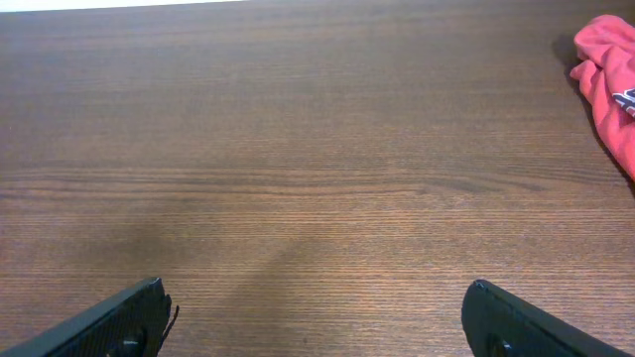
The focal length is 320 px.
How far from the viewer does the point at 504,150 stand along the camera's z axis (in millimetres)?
293

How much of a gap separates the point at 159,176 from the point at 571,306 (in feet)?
1.073

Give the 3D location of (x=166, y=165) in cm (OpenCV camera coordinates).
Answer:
(-13.8, -1.2, 29.8)

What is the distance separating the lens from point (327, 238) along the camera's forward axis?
24.2 cm

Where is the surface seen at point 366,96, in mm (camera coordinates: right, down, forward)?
(57, -89, 353)

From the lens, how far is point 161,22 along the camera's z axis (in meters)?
0.503

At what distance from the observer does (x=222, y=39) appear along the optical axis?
1.491ft

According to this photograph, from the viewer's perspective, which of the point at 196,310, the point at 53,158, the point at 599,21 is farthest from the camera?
the point at 599,21

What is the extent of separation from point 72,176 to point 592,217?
44.1 centimetres

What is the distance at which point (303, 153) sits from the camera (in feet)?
0.988

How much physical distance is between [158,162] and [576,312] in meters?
0.343

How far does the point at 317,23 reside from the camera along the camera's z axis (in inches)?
18.64

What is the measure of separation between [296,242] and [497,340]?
17.2cm

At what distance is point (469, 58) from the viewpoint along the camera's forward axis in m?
0.395

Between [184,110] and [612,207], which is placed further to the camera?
[184,110]

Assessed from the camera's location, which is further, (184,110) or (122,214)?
(184,110)

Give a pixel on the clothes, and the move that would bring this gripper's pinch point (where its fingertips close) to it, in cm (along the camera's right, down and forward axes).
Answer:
[606,73], offset (30.4, -14.3, 23.7)

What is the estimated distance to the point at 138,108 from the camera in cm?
35.8
